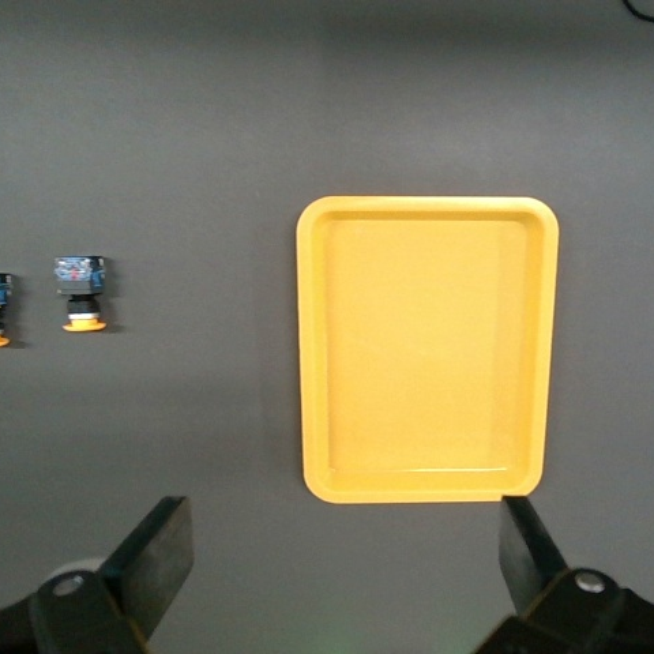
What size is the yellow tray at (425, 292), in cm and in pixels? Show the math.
Actual size ≈ 33.6 cm
Opposite edges: (427, 198), (427, 500)
Size in pixels = 500 - 198 = 302 px
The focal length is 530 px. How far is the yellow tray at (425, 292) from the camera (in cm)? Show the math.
Distance = focal length · actual size / size in pixels = 530 · 33.6 / 302 = 59.0 cm
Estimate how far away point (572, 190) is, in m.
0.56
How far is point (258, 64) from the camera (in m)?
0.53
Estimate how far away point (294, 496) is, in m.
0.62
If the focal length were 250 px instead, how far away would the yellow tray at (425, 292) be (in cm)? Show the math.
Distance = focal length · actual size / size in pixels = 250 · 33.6 / 302 = 27.8 cm
